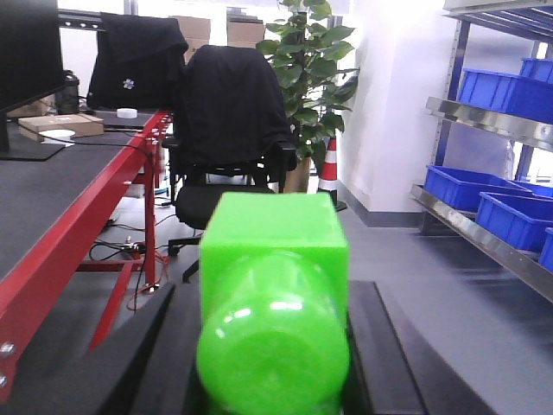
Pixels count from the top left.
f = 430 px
Am I right that the point at (16, 49) is closer to the camera than the point at (338, 295), or not? no
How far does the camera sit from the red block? not in frame
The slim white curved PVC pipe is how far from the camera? slim white curved PVC pipe not found
What distance separates the bright green block from the camera? 9 centimeters
